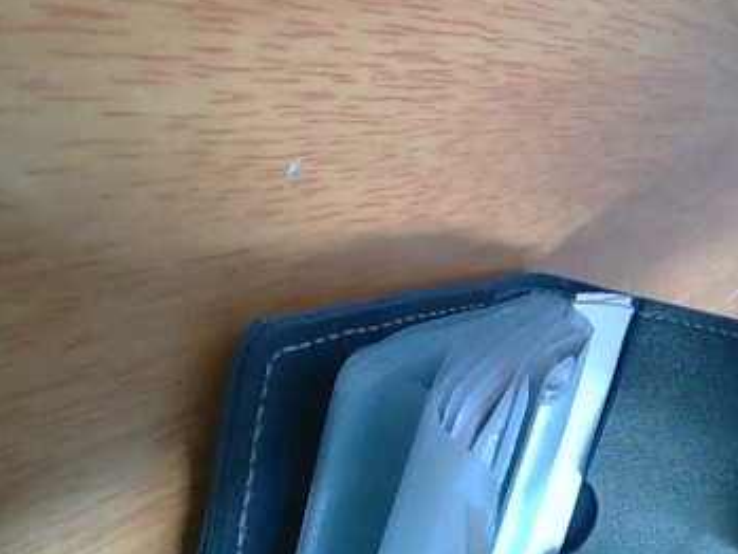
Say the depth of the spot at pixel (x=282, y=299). 107 millimeters or so.
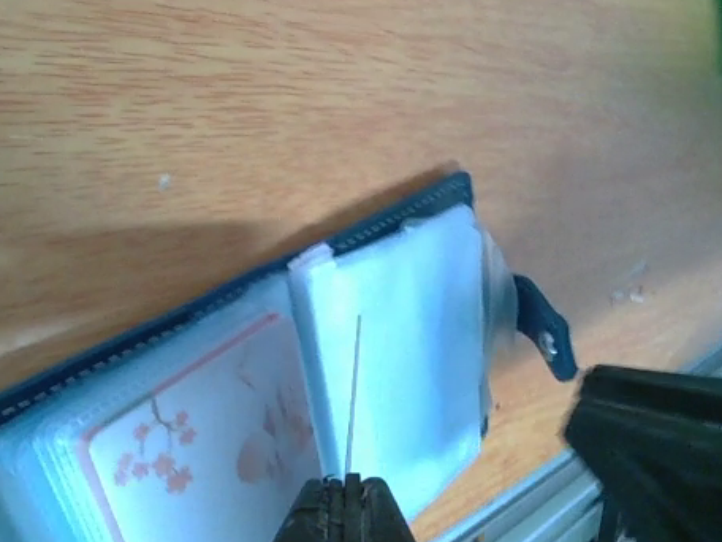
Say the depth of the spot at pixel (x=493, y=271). 206 millimeters or so.
